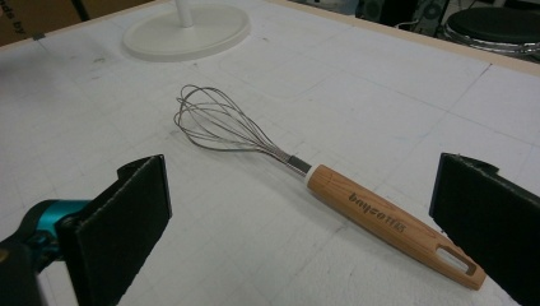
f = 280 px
Pushing the wooden handle to the whisk moves it, in depth from the camera, farther
In the frame, the whisk relative to the wooden handle is on the left.
The answer for where the whisk is vertically in the image relative to the wooden handle is up.
